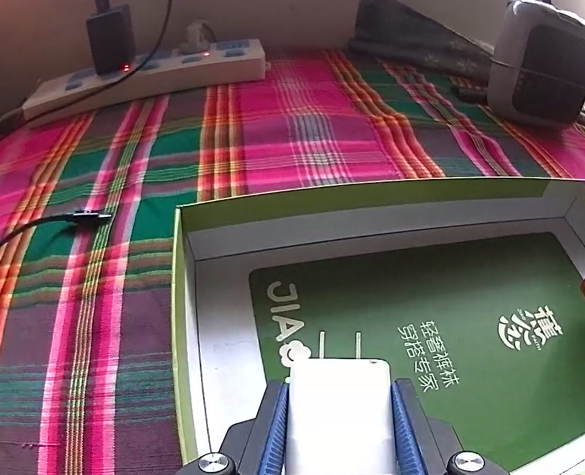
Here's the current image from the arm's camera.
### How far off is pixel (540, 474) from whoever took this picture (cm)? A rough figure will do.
10

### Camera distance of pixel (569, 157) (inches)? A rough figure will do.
11

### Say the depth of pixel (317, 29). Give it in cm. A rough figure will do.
42

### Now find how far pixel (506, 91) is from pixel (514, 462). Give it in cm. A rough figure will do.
32

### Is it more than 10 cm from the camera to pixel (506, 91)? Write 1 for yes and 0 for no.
1

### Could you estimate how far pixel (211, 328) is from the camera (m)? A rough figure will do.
0.15

